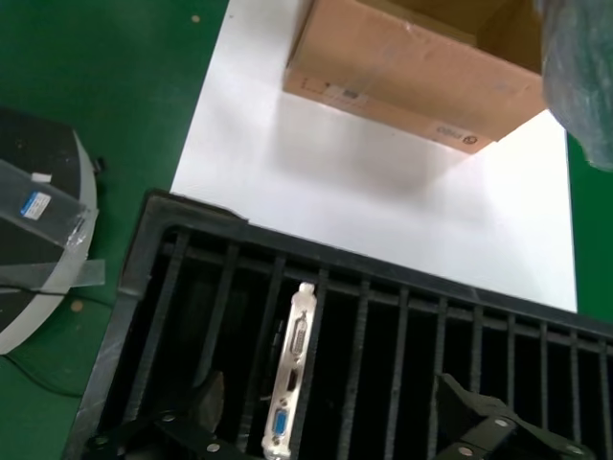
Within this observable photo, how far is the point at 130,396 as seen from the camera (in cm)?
25.3

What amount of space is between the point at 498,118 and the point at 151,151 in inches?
38.47

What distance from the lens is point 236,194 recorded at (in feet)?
1.459

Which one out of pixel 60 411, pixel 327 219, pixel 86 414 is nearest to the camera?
pixel 86 414

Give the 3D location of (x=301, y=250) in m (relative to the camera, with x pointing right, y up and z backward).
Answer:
(-0.006, -0.014, -0.298)

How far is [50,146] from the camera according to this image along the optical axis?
2.696 feet

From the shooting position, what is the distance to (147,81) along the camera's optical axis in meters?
1.185

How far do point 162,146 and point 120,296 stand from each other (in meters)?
1.007

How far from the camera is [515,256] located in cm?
54.8

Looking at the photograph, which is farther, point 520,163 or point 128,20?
point 128,20

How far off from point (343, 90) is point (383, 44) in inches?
3.57

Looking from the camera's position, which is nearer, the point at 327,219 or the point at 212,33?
the point at 327,219

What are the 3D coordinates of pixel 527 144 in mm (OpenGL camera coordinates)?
(364, 147, -619)

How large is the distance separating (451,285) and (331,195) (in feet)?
0.674

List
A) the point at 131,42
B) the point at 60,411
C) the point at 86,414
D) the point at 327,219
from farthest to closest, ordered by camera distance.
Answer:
the point at 131,42
the point at 60,411
the point at 327,219
the point at 86,414

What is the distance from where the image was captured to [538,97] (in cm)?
43.0

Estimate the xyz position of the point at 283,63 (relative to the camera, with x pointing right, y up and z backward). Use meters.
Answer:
(-0.034, 0.232, -0.515)

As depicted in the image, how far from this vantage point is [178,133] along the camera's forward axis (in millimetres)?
1175

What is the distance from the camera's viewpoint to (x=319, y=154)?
491 millimetres

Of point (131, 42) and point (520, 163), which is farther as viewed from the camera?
point (131, 42)

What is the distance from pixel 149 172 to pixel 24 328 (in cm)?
52.1

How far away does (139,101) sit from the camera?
3.804ft

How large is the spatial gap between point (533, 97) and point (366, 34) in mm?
211
